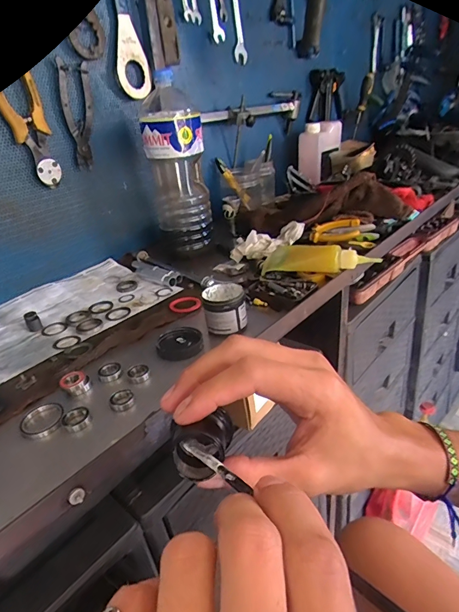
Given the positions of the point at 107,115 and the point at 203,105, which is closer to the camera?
the point at 107,115

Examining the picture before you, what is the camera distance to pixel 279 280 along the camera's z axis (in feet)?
1.842

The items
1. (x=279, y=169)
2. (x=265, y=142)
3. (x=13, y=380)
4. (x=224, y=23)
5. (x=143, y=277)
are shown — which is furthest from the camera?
(x=279, y=169)

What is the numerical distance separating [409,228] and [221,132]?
18.72 inches

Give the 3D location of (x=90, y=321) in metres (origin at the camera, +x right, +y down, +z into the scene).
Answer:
(-0.195, 0.021, 0.549)

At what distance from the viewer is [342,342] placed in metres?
0.689

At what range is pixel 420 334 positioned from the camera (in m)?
1.025

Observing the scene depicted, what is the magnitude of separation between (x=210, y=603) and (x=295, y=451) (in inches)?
4.96

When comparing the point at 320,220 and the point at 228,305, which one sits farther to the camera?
the point at 320,220

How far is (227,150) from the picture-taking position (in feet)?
2.922

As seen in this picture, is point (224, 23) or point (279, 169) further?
point (279, 169)

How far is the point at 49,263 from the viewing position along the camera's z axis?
66.6 centimetres

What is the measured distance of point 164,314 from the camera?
1.767 ft

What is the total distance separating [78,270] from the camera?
0.704 metres

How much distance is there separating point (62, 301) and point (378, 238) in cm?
53.8

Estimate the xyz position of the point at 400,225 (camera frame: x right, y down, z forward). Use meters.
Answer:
(0.334, -0.158, 0.764)

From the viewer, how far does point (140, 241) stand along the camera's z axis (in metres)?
0.787

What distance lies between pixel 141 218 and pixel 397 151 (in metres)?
0.566

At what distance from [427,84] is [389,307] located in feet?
3.243

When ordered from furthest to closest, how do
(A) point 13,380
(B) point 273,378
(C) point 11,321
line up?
1. (C) point 11,321
2. (A) point 13,380
3. (B) point 273,378

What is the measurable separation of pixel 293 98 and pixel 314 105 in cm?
14.7

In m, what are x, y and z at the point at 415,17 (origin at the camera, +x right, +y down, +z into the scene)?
(0.618, -0.956, 1.297)

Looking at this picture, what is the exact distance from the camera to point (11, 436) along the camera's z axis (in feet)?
1.231
